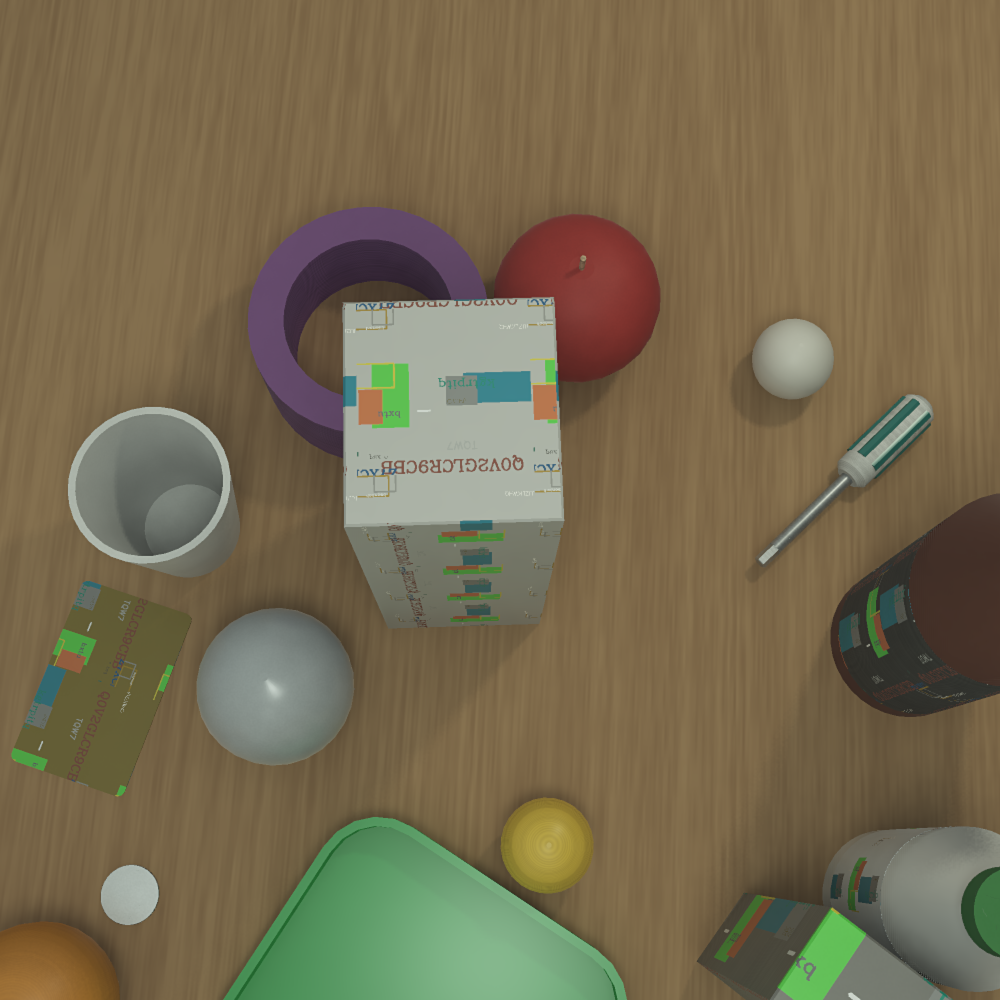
(1) Does the camera see the ball at (x=547, y=845) at a greater distance than the box at (x=453, y=457)? Return a boolean.
Solution: True
(2) Let me know the depth of the point at (x=390, y=969).
Solution: Around 600 mm.
(3) Quick check: how far is the cup at (x=156, y=492) from the box at (x=453, y=457)?
Solution: ~248 mm
(4) what depth is the point at (x=549, y=823) at
Solution: I'd estimate 582 mm.
(5) Estimate how far from the lens the cup at (x=156, y=492) is.
Solution: Somewhere near 644 mm.
(6) Give me the depth of the point at (x=165, y=759).
Solution: Approximately 624 mm.
